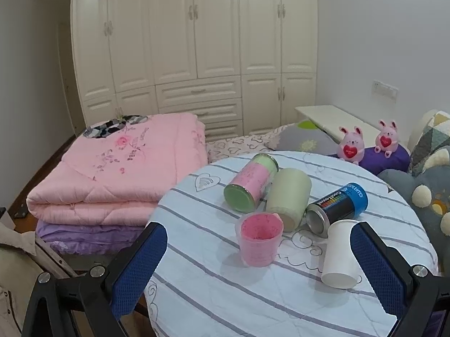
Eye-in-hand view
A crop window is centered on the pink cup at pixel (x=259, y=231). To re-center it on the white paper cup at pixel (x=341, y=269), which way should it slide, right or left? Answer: right
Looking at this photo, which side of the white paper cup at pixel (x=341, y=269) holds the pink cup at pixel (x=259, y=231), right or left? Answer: left
